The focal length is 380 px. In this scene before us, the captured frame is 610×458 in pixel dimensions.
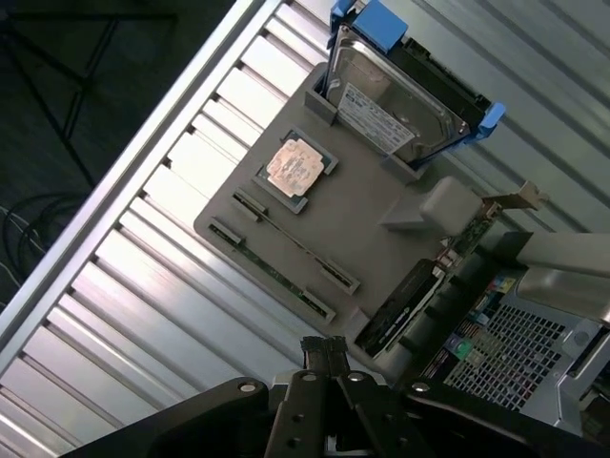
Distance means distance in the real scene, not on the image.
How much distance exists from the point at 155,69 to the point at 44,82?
357 mm

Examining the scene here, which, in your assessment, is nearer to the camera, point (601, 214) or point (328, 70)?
point (328, 70)

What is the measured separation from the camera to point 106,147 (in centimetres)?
118.9

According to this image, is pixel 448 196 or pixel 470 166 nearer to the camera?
pixel 448 196

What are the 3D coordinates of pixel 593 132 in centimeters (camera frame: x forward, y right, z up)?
(38.1, 29.7, 10.4)

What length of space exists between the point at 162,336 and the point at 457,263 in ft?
0.931

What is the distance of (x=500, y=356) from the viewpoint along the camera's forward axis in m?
0.282

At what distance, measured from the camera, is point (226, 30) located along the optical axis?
368mm

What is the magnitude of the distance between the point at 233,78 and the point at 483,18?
26.1 cm

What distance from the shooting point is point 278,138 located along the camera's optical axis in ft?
1.183

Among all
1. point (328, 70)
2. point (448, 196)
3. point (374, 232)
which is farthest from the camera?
point (374, 232)

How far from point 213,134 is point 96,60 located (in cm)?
107.4

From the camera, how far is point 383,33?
212 mm

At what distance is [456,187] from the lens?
0.752 ft

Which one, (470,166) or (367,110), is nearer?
(367,110)

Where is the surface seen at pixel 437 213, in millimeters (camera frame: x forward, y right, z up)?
(229, 82, 13)

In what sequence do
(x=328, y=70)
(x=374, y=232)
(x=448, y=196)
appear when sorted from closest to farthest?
1. (x=448, y=196)
2. (x=328, y=70)
3. (x=374, y=232)

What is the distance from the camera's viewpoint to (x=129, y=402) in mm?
372

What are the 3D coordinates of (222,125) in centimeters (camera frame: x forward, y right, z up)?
(37.0, -8.0, 10.7)

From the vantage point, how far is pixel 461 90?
21.8 centimetres

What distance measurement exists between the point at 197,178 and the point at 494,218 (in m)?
0.270

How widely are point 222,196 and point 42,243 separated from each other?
1148mm

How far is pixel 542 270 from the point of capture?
0.993ft
